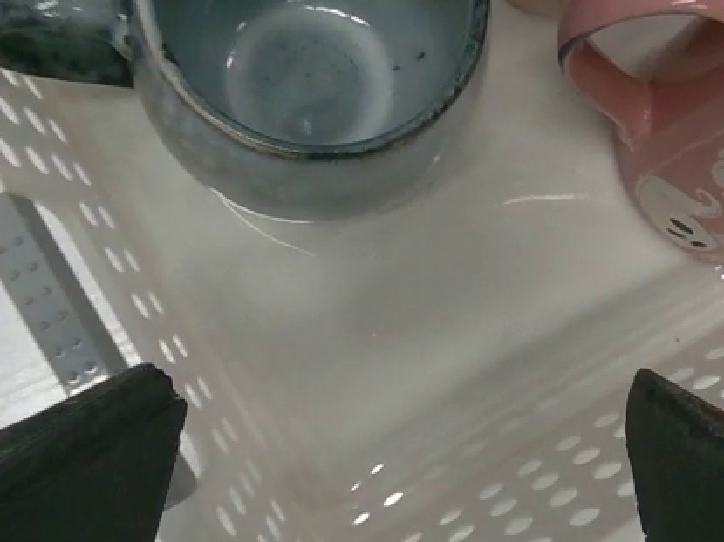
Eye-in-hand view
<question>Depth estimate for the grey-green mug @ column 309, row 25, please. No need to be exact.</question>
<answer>0.25 m</answer>
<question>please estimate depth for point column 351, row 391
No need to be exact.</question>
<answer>0.25 m</answer>
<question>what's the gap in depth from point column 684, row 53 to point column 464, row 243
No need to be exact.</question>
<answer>0.06 m</answer>
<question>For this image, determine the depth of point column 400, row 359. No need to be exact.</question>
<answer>0.26 m</answer>
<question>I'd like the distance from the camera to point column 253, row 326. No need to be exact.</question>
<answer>0.25 m</answer>
